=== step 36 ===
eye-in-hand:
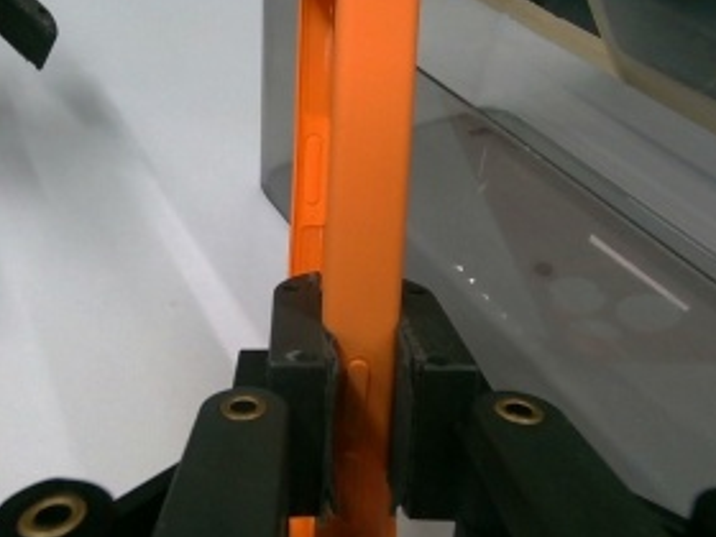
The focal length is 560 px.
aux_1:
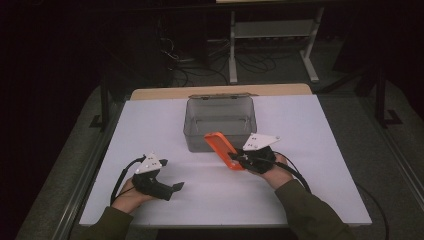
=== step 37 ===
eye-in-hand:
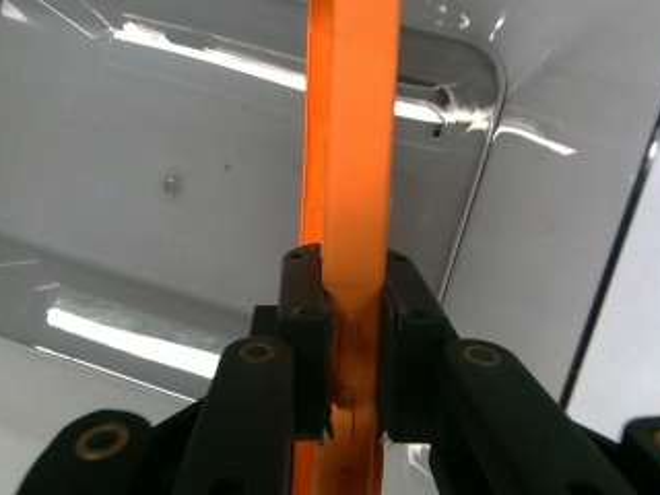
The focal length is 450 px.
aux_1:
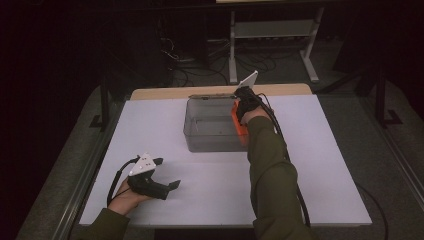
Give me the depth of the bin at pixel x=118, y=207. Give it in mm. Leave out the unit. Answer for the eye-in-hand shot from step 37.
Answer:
176
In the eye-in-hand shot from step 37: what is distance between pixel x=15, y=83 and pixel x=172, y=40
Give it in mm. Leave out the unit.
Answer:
70
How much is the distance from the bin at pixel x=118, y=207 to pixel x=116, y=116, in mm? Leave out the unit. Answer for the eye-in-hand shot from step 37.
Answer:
36
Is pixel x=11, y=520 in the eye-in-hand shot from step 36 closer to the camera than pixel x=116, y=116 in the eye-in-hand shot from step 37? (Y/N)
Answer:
Y
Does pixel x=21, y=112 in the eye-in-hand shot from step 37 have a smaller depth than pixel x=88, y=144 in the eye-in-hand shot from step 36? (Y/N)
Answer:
Y
